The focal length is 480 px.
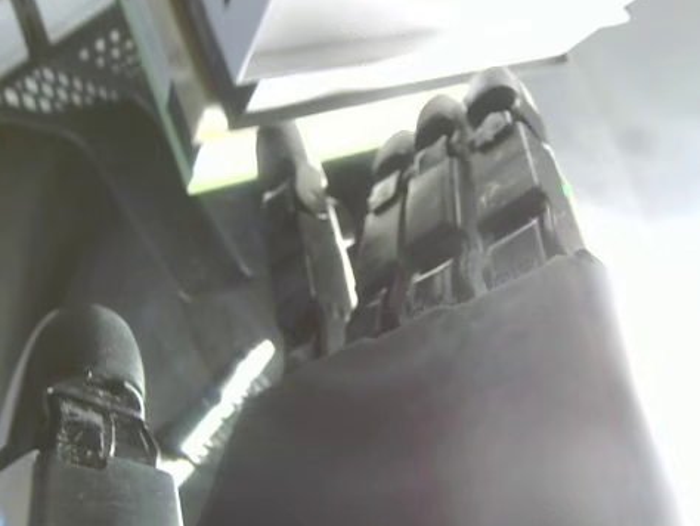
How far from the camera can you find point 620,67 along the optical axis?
0.28 m

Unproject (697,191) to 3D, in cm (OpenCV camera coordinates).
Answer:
(18.4, -3.8, 25.5)

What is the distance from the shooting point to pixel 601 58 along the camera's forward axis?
0.28 meters

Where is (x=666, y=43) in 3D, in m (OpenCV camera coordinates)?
(0.166, -0.115, 0.251)

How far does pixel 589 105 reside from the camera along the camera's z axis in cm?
29.8

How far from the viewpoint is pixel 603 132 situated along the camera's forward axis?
0.969 feet

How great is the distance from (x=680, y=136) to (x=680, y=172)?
0.02 metres

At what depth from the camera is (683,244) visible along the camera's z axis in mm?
270

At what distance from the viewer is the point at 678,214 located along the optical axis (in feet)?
0.88

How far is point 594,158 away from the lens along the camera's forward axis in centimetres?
30.5

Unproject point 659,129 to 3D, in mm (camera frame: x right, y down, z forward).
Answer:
(170, -74, 265)

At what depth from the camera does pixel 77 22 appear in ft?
1.18

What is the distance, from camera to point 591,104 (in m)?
0.30
